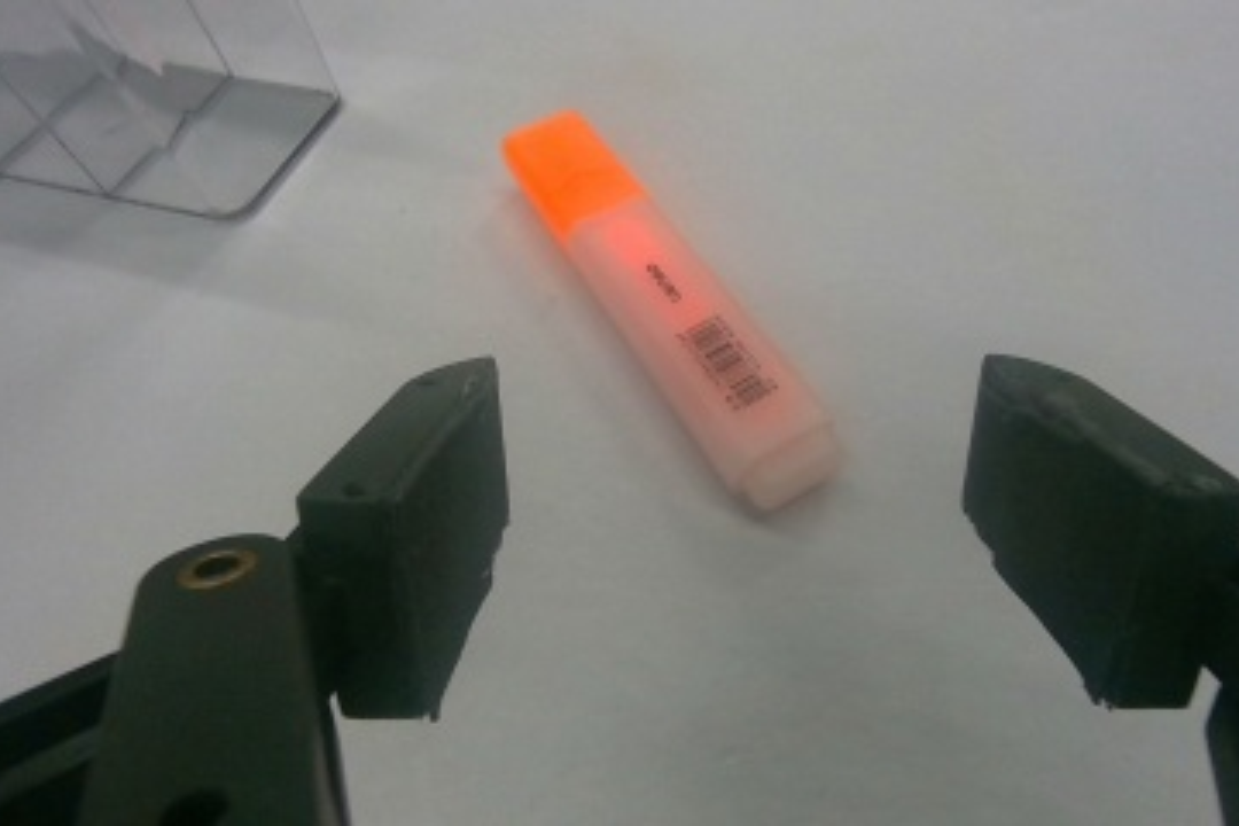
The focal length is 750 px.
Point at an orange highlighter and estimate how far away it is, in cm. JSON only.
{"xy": [672, 311], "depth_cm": 16.0}
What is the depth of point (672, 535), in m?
0.149
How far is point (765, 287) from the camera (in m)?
0.184
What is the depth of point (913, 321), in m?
0.176
